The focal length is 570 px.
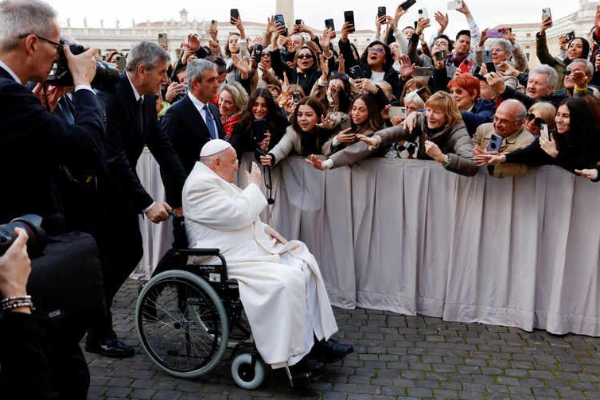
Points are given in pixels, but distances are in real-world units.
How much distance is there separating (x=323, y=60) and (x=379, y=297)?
10.4 ft

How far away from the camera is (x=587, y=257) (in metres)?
4.75

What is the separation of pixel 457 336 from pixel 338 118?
7.57 ft

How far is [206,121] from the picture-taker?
5241 mm

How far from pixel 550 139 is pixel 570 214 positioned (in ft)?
2.07

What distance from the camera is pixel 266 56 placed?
8777 millimetres

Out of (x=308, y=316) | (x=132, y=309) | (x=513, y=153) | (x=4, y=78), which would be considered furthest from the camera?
(x=132, y=309)

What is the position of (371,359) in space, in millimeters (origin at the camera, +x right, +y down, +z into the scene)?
(536, 1205, 4334)

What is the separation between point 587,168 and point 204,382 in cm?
331

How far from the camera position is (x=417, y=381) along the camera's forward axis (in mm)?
3970

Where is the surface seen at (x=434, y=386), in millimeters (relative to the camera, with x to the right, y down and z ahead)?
(909, 1261, 3885)

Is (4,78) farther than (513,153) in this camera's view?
No

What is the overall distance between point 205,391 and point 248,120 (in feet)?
9.28

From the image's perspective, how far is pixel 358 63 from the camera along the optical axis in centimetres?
860

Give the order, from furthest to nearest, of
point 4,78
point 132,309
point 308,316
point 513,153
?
point 132,309 → point 513,153 → point 308,316 → point 4,78

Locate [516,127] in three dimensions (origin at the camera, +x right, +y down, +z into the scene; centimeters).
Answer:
(183, -61, 485)

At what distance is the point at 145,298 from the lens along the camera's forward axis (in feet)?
13.3

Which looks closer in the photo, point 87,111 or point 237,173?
point 87,111

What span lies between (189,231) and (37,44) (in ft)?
6.01

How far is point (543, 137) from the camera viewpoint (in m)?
4.58

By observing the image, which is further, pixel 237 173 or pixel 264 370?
pixel 237 173

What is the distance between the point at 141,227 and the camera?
6.64 meters

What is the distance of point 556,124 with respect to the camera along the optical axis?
15.3 feet
